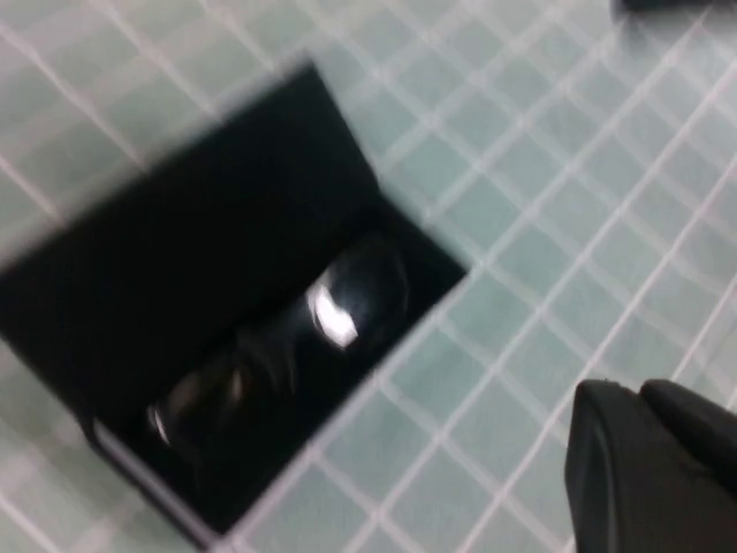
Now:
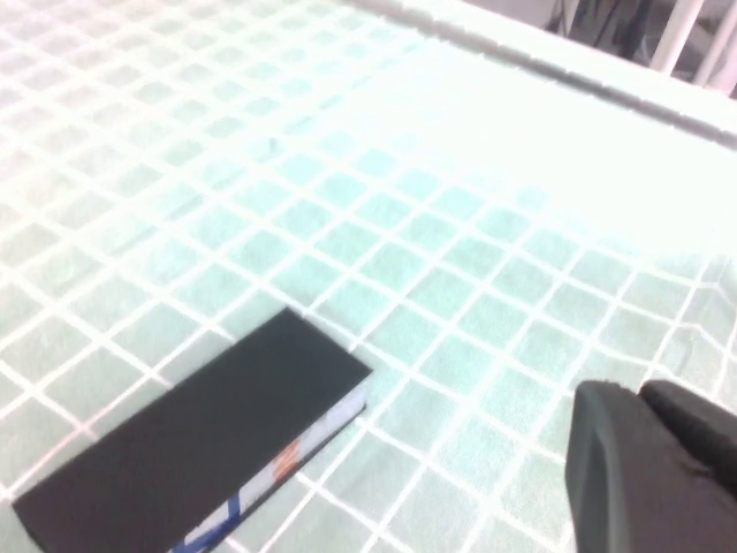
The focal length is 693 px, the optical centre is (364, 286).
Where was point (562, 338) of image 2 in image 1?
[642, 246]
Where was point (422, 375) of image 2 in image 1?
[498, 266]
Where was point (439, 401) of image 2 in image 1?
[511, 302]
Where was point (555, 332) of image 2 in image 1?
[637, 238]
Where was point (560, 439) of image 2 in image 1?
[623, 362]
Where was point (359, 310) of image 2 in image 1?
[437, 174]
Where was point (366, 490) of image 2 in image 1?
[430, 394]
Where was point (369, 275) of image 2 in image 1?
[451, 129]
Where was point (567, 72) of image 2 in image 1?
out of view
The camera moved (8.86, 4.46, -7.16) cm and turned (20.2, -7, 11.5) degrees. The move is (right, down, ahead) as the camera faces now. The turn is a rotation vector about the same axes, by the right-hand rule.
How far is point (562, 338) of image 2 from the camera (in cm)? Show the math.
In image 1: (642, 246)
Lens distortion: small
With the camera's turn undone = (642, 246) rotated by (-20.2, 7, -11.5) degrees = (767, 430)
Disparity in x = 767 - 562 = 205 px
Pixels from centre = 767 - 364 = 403 px
Depth = (focal length * move right - pixels from centre * move ahead) / disparity = (693 * 8.86 - 403 * (-7.16)) / 205 = (6139.98 - (-2885.48)) / 205 = 9025.46 / 205 = 44.0 cm
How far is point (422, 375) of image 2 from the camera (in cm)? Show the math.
In image 1: (498, 266)
Lens distortion: small
With the camera's turn undone = (498, 266) rotated by (-20.2, 7, -11.5) degrees = (616, 482)
Disparity in x = 616 - 422 = 194 px
Pixels from centre = 616 - 364 = 252 px
Depth = (focal length * move right - pixels from centre * move ahead) / disparity = (693 * 8.86 - 252 * (-7.16)) / 194 = (6139.98 - (-1804.32)) / 194 = 7944.3 / 194 = 41.0 cm
